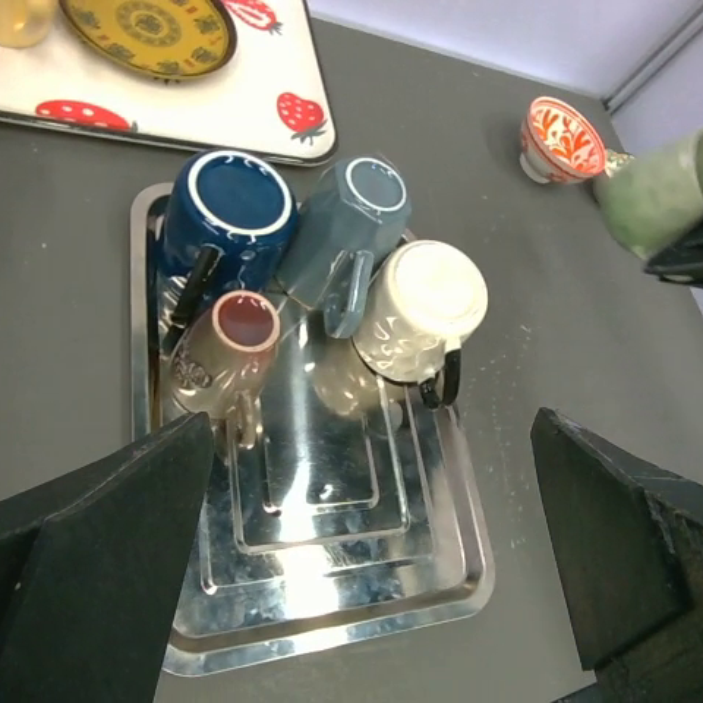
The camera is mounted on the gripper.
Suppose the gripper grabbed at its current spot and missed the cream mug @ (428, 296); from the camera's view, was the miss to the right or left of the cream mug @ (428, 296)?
left
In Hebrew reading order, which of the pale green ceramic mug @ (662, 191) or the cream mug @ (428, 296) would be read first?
the pale green ceramic mug
